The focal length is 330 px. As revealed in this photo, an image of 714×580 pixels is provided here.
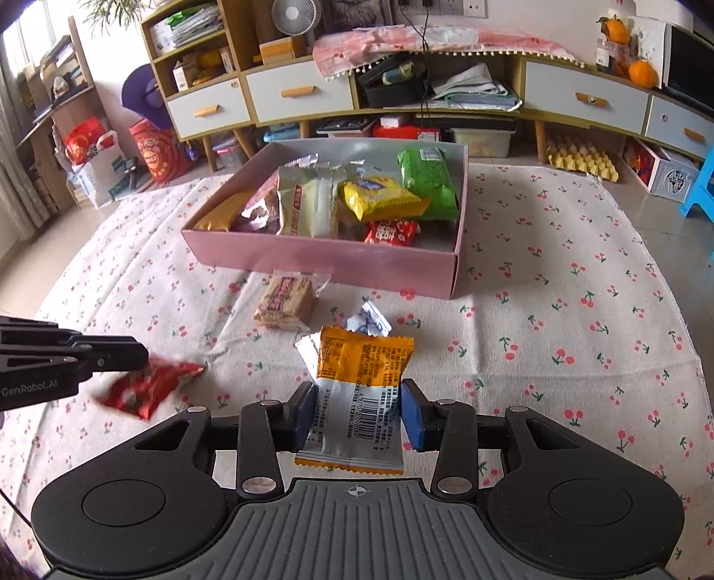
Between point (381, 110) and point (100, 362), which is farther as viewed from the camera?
point (381, 110)

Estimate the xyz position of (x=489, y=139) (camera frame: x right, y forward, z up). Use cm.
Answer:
(44.5, 97.0, 57.1)

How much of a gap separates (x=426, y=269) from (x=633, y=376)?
6.92 inches

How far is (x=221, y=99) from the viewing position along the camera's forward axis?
98.0 cm

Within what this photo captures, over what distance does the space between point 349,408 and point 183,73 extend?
140.4cm

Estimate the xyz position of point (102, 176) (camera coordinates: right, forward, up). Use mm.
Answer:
(-1380, 1298, 710)

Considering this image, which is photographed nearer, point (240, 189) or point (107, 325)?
point (107, 325)

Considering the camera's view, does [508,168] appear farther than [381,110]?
No

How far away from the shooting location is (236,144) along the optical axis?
1178 mm

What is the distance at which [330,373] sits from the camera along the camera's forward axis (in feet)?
0.45

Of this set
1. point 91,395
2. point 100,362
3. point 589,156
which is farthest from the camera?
point 589,156

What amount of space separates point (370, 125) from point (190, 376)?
1049 millimetres

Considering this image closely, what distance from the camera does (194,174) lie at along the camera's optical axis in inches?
51.28

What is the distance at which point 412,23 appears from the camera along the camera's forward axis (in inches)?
30.22

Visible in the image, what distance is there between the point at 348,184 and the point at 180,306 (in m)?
0.19

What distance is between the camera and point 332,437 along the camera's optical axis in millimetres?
124

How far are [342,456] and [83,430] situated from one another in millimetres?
253

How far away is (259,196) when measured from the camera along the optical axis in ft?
0.96

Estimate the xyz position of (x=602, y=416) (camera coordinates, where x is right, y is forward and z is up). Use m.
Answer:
(0.159, 0.166, -0.071)

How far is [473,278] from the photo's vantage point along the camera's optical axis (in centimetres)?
25.8

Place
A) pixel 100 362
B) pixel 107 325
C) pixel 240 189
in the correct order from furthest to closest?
1. pixel 240 189
2. pixel 107 325
3. pixel 100 362

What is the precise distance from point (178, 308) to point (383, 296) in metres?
0.19

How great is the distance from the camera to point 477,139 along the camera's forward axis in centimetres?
97.9
